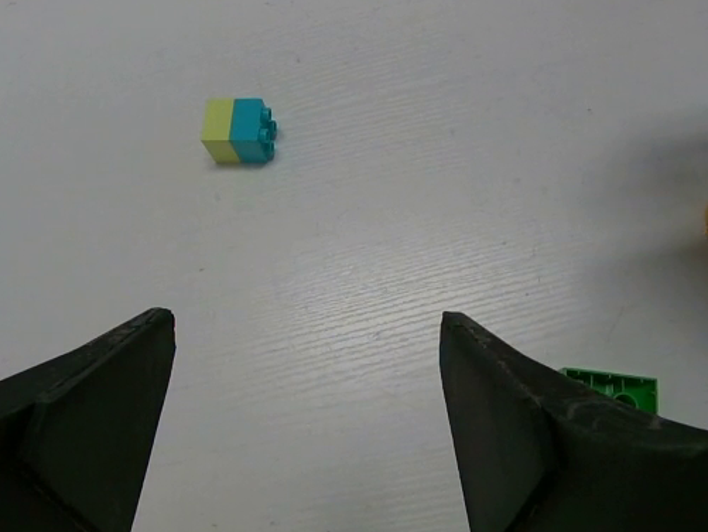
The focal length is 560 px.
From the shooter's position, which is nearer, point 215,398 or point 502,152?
point 215,398

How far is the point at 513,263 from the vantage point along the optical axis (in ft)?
1.142

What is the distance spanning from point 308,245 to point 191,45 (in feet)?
0.630

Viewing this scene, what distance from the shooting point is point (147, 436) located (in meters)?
0.128

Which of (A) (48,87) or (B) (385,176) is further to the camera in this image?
(A) (48,87)

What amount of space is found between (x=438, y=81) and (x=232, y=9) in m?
0.174

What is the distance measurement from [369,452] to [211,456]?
9.5cm

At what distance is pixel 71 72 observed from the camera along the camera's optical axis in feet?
1.389

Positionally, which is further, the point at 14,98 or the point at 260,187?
the point at 14,98

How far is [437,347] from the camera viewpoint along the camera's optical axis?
33.7cm

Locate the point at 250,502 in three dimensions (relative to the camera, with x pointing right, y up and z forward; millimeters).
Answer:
(-60, -137, 320)

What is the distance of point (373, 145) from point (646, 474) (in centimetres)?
34.2

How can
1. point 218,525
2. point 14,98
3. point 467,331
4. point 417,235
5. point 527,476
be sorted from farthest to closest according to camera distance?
1. point 14,98
2. point 417,235
3. point 218,525
4. point 467,331
5. point 527,476

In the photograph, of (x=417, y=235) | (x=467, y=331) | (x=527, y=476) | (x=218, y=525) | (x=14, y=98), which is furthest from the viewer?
(x=14, y=98)

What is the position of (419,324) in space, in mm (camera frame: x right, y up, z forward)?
(39, -36, 342)

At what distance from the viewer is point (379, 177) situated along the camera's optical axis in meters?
0.373

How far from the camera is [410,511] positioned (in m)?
0.312

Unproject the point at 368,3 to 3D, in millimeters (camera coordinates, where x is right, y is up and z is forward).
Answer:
(11, 198, 416)

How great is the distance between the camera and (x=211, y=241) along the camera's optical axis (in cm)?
37.0

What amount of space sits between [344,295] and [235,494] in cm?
13.5

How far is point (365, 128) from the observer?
38.5 cm

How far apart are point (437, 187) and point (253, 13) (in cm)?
20.4

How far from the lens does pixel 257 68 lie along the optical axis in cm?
40.7
